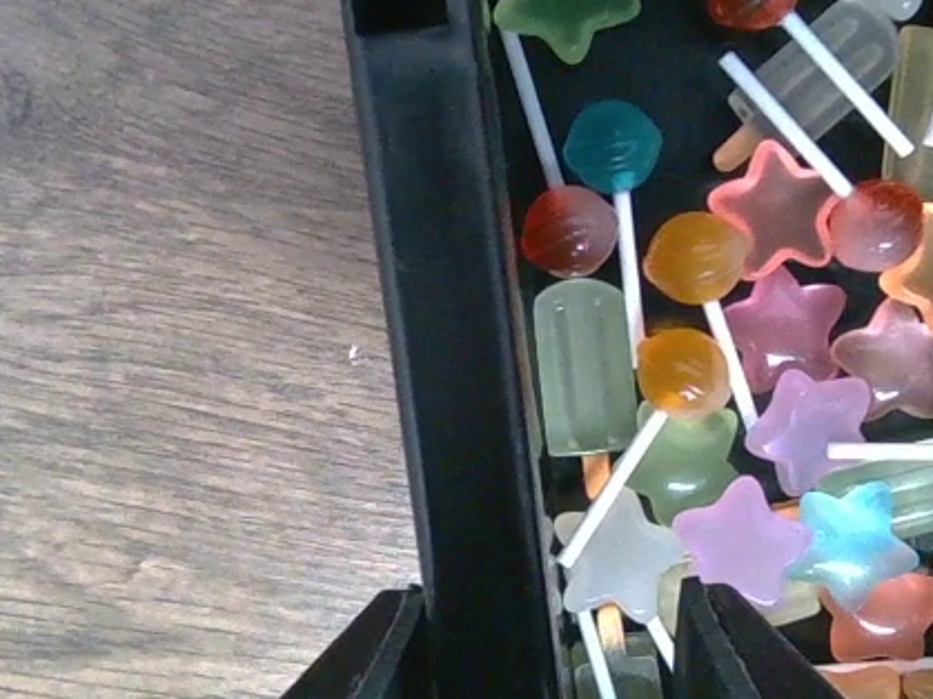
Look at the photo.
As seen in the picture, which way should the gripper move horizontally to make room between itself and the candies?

left

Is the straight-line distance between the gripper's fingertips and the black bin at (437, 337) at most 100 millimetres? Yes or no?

Yes.

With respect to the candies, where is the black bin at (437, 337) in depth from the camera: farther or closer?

closer

